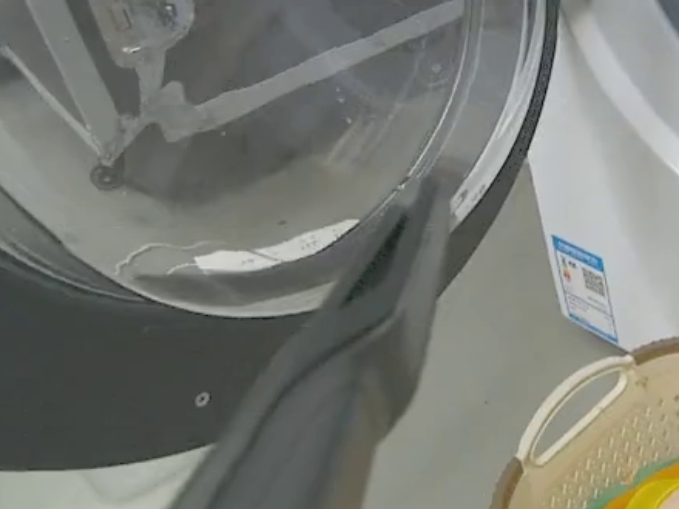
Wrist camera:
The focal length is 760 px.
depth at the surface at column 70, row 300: 38.9 centimeters
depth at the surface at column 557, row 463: 54.2 centimeters
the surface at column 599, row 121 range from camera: 56.9 centimeters
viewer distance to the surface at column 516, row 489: 51.6 centimeters
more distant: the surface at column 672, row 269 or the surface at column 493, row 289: The surface at column 493, row 289
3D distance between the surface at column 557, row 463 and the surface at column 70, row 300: 33.3 centimeters
